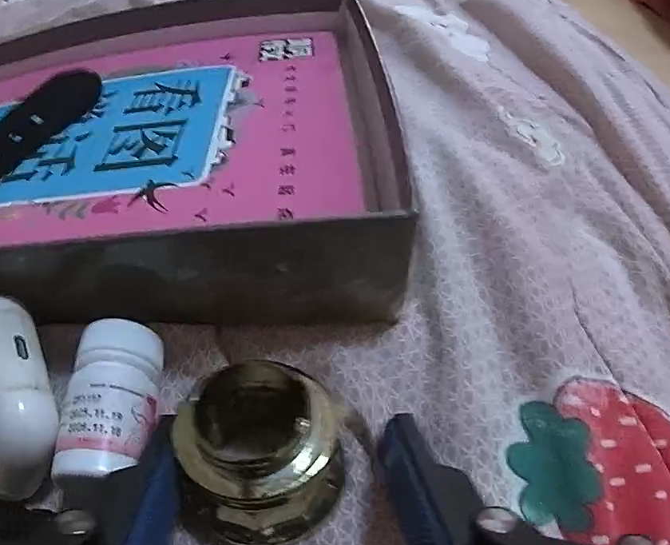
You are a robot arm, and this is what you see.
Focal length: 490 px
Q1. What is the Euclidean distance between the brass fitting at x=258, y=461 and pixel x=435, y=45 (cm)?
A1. 24.7 cm

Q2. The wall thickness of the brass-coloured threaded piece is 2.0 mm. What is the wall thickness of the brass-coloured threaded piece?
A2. Its wall thickness is 2.0 mm.

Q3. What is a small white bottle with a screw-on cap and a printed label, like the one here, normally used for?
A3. It is normally used for storing pills or tablets.

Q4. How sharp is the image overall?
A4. The image is somewhat soft and grainy, with the gripper fingers at the bottom looking blurry.

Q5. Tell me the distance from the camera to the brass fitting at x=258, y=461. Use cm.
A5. 9.6 cm

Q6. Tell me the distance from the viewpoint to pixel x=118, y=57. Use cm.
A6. 27.5 cm

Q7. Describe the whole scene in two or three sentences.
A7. An open grey box holding a pink item with a blue panel and Chinese characters sits on a pale pink patterned cloth, with a dark elongated object lying on top of it. In front of the box are a smooth white rounded case, a small white bottle with a printed label, and a shiny brass-coloured threaded piece between two dark gripper fingers. A red strawberry-like design with a green top decorates the cloth at the lower right.

